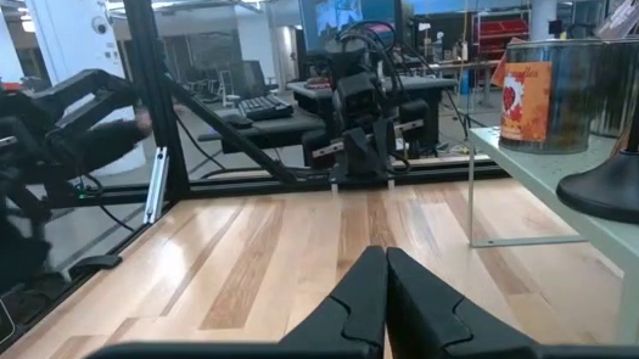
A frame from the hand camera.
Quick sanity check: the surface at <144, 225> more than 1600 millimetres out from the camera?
no
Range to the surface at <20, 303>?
425 millimetres
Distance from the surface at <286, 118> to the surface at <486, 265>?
855 millimetres
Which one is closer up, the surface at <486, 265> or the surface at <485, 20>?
the surface at <486, 265>
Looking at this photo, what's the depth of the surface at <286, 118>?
1201 millimetres
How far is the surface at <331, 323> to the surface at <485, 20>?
4788 millimetres
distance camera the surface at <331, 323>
63 millimetres
